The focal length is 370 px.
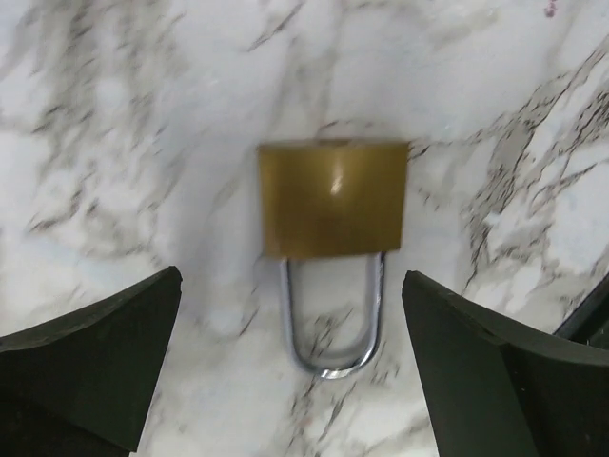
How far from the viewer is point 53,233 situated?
15.3cm

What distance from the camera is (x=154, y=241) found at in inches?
6.22

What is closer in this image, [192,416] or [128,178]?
[128,178]

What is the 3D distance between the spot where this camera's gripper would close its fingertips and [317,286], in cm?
2.7

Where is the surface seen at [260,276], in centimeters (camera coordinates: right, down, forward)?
(-2.1, 2.0, 16.9)

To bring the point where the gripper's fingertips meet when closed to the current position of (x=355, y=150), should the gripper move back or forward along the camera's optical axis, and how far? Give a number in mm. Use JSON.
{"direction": "back", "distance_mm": 18}

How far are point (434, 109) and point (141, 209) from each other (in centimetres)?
12.5

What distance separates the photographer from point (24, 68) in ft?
0.424

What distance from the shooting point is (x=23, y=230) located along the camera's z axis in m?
0.152

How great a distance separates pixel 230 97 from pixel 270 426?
17.1 cm

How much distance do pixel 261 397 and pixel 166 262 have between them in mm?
90

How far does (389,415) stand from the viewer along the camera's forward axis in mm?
209

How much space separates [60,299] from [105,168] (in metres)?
0.067

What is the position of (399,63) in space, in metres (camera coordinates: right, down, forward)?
(0.034, -0.063, 0.138)

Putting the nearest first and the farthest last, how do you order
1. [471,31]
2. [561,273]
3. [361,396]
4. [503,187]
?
[471,31] → [503,187] → [561,273] → [361,396]

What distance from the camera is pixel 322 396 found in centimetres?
20.0

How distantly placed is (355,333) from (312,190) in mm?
85

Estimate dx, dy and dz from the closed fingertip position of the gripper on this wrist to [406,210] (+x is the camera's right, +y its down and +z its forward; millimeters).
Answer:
(50, -28, 13)

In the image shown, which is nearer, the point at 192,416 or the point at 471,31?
the point at 471,31

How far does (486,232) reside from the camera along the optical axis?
16.9cm

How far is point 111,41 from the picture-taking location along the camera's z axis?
128 mm

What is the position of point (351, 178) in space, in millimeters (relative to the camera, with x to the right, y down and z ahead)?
(16, -20, 135)

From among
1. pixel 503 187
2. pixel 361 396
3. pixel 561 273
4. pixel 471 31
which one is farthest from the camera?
pixel 361 396

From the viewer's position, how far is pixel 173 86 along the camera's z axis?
135mm

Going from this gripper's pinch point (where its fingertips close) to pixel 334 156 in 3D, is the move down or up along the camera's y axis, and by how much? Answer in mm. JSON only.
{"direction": "up", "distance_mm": 45}

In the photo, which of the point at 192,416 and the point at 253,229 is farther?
the point at 192,416
